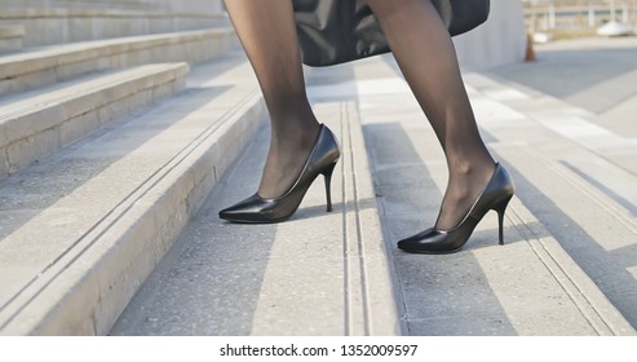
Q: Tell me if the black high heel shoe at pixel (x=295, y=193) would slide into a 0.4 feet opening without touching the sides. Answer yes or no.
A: Yes.
